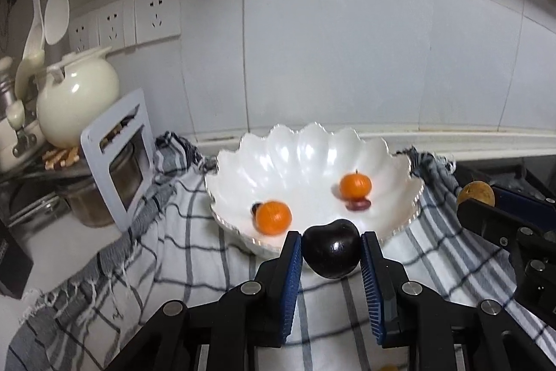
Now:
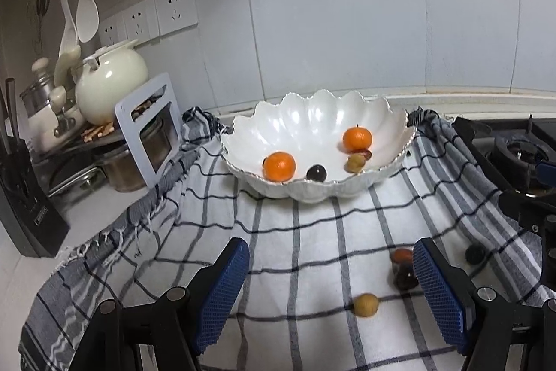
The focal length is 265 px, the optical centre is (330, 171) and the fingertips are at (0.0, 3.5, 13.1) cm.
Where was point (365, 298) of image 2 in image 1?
[387, 368]
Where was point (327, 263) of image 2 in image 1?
[339, 332]
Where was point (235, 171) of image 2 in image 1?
[223, 224]
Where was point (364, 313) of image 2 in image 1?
out of view
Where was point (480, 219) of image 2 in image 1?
[483, 276]
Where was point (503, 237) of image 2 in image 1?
[506, 294]
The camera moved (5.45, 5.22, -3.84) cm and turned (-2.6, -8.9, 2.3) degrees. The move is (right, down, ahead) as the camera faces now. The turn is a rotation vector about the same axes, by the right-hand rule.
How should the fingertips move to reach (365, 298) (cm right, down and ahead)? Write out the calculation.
Match in image 1: (387, 368)
Lens distortion: too large to triangulate
Depth by eye ≈ 21.4 cm
Right of the camera ≈ 3.1 cm
Down from the camera ≈ 11.2 cm
From the fingertips = (right, down, depth) - fingertips = (3.1, 11.2, 21.4) - (0.0, 3.5, 13.1) = (3.1, 7.7, 8.3) cm
Between the fingers? no
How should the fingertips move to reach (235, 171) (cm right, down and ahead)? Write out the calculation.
Match in image 1: (223, 224)
Lens distortion: too large to triangulate
Depth by eye ≈ 31.2 cm
Right of the camera ≈ -11.8 cm
Down from the camera ≈ 0.0 cm
From the fingertips = (right, down, depth) - fingertips = (-11.8, 0.0, 31.2) - (0.0, 3.5, 13.1) = (-11.8, -3.5, 18.1) cm
Between the fingers? no
